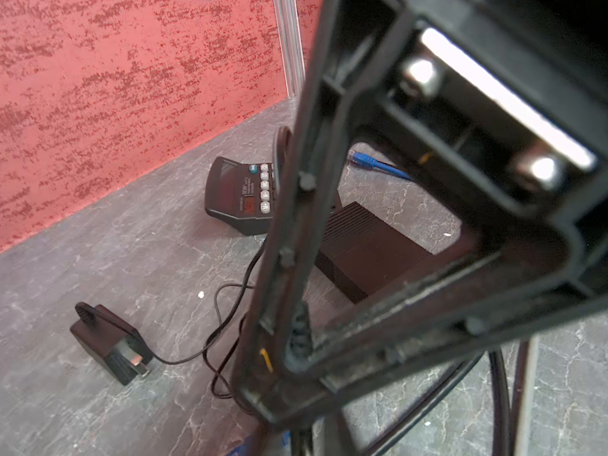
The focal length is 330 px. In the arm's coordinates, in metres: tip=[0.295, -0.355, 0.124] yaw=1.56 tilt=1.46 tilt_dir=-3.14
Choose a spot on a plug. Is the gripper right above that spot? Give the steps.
Plug: pixel (109, 337)
Where the gripper would land: (299, 405)
Error right in the picture: about -0.145 m
Error up in the picture: about 0.100 m
Picture right, in the arm's axes = (cos(yaw), sin(yaw)) = (cos(1.56), sin(1.56)) = (0.011, 1.000)
Picture up, in the arm's axes = (-sin(yaw), cos(yaw)) = (-1.000, 0.011)
Move = error right * picture right + error up * picture up = -0.145 * (0.011, 1.000) + 0.100 * (-1.000, 0.011) = (-0.102, -0.144) m
Goal = tip + move = (0.295, -0.355) + (-0.102, -0.144) = (0.193, -0.499) m
Distance to move = sqrt((-0.102)^2 + (-0.144)^2) = 0.176 m
Lined up (within 0.02 m)? 0.176 >= 0.02, so no
